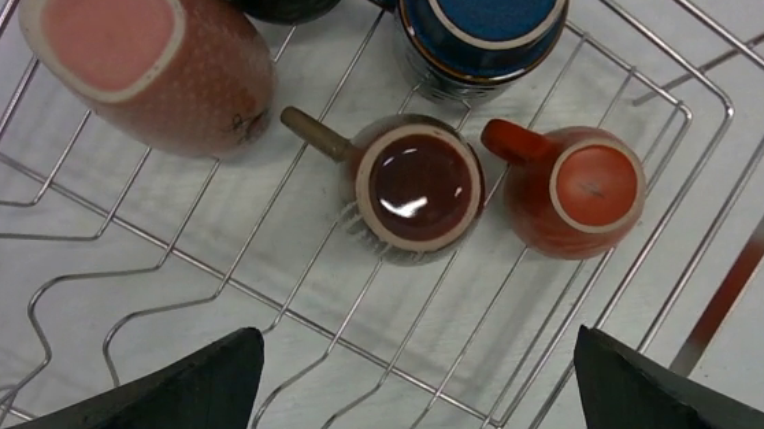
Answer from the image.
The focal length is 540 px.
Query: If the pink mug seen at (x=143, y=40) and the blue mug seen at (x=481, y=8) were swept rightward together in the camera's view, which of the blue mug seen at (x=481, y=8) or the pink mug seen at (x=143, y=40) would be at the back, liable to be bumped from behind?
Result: the pink mug
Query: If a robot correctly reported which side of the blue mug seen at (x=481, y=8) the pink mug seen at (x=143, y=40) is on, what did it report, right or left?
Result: left
